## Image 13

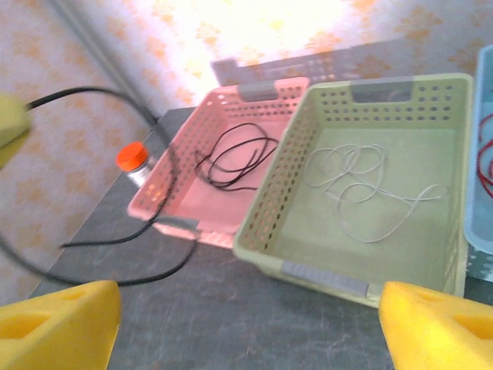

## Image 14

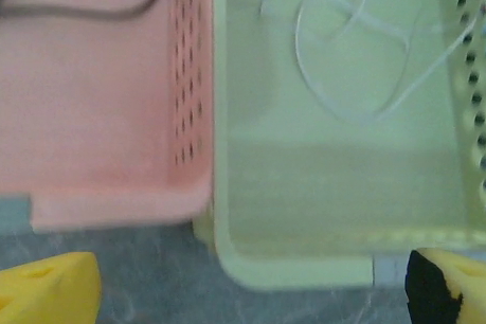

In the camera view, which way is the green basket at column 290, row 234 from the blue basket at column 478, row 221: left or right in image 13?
left
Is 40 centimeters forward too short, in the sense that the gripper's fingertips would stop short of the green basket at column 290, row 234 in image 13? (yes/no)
No
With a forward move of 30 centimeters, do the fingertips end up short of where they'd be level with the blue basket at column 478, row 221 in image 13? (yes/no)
No
